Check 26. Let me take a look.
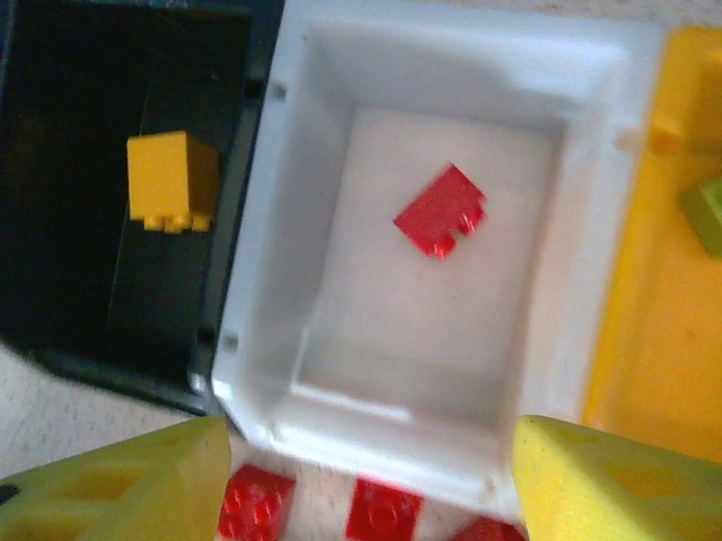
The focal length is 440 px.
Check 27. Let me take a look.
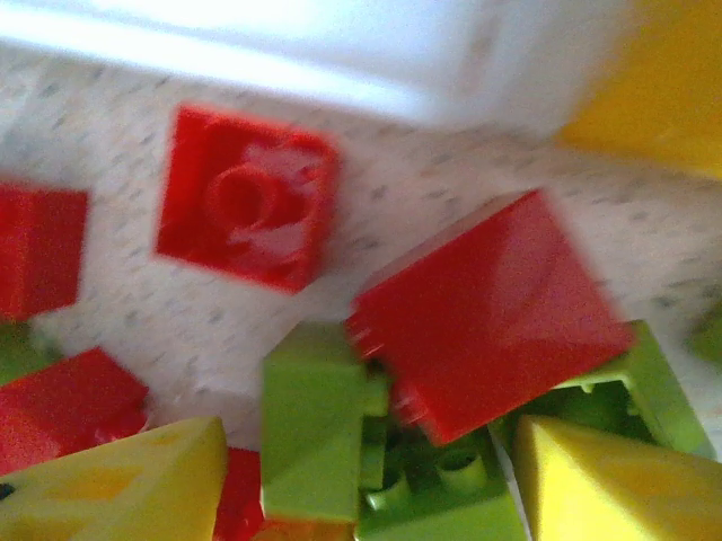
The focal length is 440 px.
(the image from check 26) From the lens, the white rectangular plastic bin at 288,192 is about 16 cm away.
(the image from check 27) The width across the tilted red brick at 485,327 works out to 4 cm.
